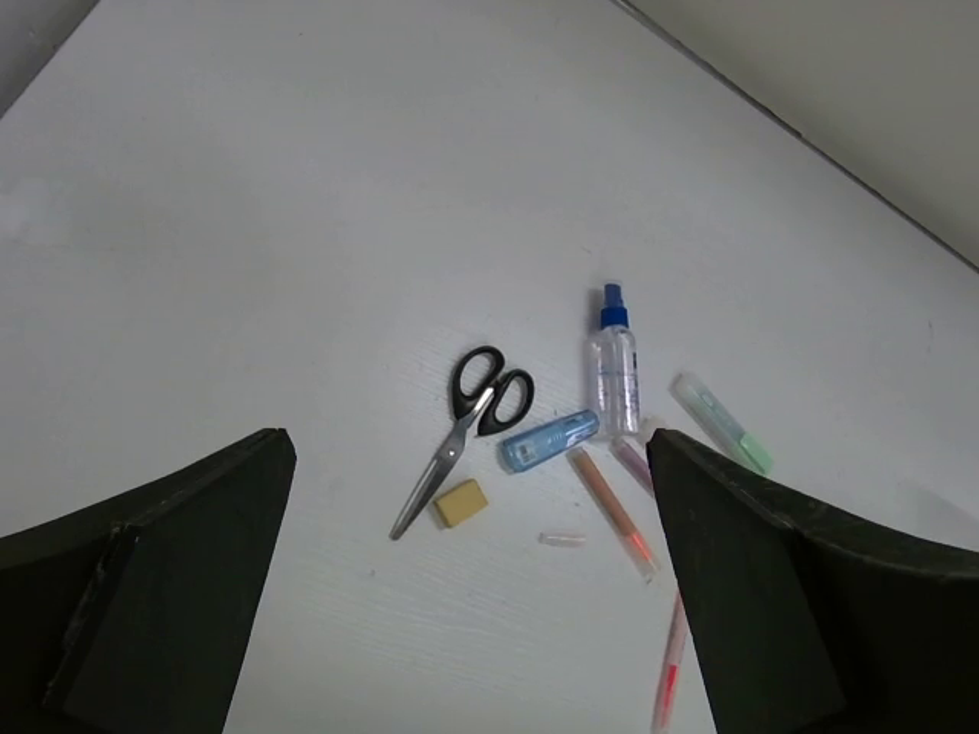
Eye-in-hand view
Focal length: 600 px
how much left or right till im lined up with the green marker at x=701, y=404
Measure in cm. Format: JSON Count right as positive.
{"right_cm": 18.6}
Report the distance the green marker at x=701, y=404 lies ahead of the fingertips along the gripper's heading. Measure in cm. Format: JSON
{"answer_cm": 22.4}
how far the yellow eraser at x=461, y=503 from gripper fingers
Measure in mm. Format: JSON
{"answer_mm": 277}
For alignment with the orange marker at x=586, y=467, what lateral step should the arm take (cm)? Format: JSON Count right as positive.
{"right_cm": 7.8}
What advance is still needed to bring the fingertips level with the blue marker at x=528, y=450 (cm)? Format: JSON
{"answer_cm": 15.4}
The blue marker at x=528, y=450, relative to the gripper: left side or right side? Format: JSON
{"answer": "right"}
